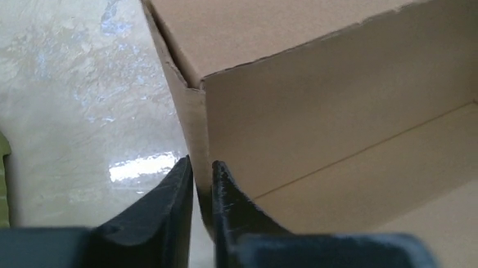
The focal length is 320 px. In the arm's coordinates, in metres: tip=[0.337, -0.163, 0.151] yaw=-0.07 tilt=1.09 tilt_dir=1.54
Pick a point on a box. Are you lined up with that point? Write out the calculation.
Box: pixel (318, 59)
Spot straight below the gripper: (220, 180)
Gap right in the image ≈ 0.070 m
Gap up in the image ≈ 0.074 m
Image right, in the arm's axes = (cos(yaw), sin(yaw)) = (cos(-0.07), sin(-0.07)) = (0.998, -0.070)
Image up, in the arm's axes = (-sin(yaw), cos(yaw)) = (0.070, 0.998)
Move = gap right · image right + gap up · image up = 0.070 · (0.998, -0.070) + 0.074 · (0.070, 0.998) = (0.075, 0.069) m
Goal = tip + move = (0.337, -0.163) + (0.075, 0.069) = (0.412, -0.094) m
Distance to move = √(0.075² + 0.069²) = 0.102 m
Lined up (within 0.02 m)? 0.102 ≥ 0.02, so no
